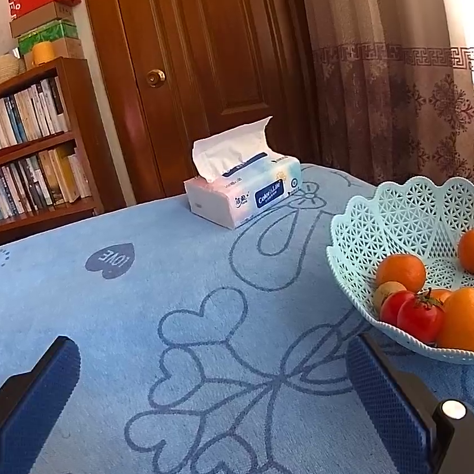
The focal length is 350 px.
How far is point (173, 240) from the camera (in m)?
0.41
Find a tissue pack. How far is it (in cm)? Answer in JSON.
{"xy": [267, 177], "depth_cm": 41.4}
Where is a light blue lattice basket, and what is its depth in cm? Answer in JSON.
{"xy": [421, 218], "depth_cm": 29.2}
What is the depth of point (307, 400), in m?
0.19
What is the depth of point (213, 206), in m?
0.42
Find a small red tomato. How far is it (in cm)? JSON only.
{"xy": [393, 304], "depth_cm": 18.6}
